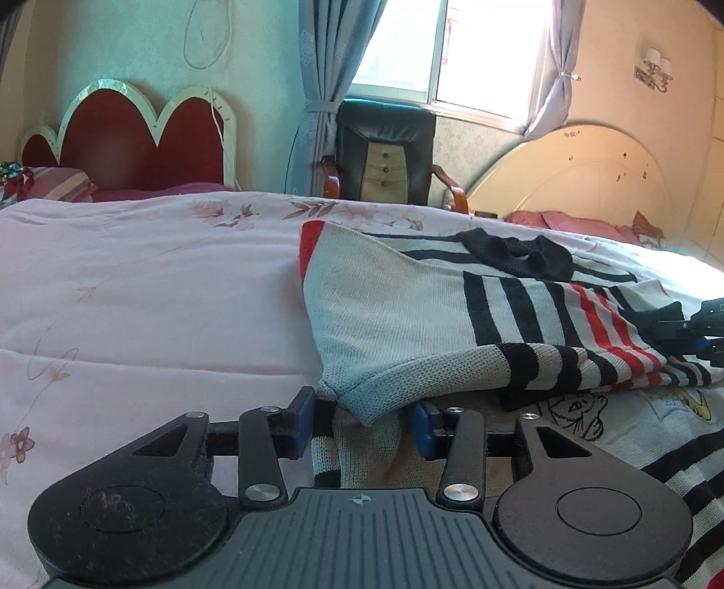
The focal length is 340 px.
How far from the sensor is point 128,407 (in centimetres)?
14.5

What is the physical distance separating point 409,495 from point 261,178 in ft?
5.492

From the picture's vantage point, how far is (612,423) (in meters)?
0.170

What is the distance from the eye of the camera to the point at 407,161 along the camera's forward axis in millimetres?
1410

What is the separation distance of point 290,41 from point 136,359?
158.6 cm

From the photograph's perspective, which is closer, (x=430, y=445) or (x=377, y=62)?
(x=430, y=445)

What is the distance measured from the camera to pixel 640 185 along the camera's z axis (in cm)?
157.3

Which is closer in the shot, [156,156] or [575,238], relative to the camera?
[575,238]

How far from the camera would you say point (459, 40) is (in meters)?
1.210

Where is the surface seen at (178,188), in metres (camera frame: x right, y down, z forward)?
(-0.862, -0.590, 1.347)

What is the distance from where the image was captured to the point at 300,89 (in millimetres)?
1283

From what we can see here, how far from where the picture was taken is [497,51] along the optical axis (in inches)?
48.67

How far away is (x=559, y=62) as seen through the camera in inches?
45.52

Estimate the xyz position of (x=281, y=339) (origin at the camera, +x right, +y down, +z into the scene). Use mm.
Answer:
(-49, 15, 202)

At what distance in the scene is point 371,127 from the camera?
1.323 meters

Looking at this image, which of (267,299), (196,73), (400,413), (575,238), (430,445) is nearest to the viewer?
(430,445)

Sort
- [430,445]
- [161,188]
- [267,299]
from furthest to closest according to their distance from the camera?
[161,188], [267,299], [430,445]

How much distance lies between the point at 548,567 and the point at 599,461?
3.7cm

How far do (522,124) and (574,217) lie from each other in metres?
0.634

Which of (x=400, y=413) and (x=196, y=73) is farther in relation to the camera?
(x=196, y=73)

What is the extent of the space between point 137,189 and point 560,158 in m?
2.226

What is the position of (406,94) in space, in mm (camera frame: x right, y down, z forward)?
(214, -1056, 1382)

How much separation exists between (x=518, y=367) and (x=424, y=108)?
5.357ft
